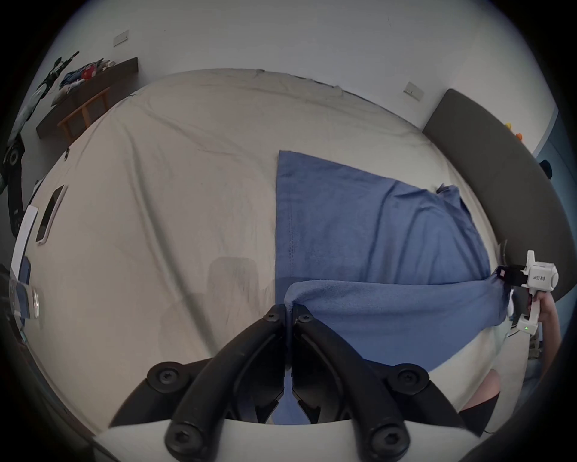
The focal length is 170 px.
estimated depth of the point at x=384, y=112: 749 mm
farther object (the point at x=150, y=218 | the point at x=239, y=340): The point at x=150, y=218
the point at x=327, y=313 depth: 160 mm
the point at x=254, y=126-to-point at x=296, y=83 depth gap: 316 mm
